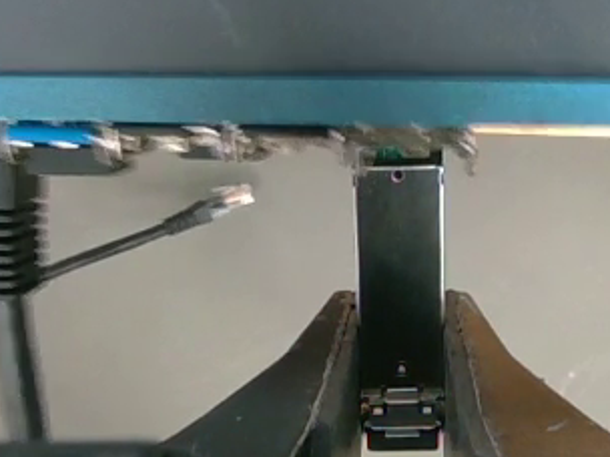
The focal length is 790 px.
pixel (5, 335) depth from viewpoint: 12.9 cm.
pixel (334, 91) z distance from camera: 7.9 cm.
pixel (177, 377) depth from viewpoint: 42.6 cm.
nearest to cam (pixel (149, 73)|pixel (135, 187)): Pixel (149, 73).
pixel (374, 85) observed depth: 7.8 cm.
